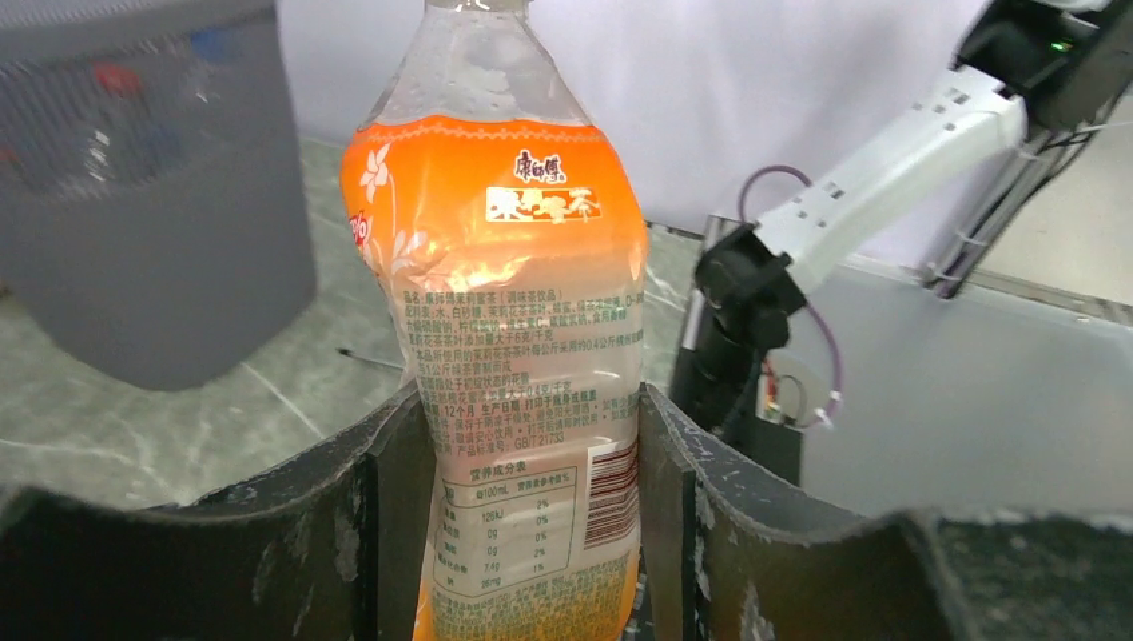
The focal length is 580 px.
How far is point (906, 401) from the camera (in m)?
0.58
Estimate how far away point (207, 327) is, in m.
0.48
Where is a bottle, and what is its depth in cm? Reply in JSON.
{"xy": [497, 223], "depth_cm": 11.3}
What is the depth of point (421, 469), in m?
0.09
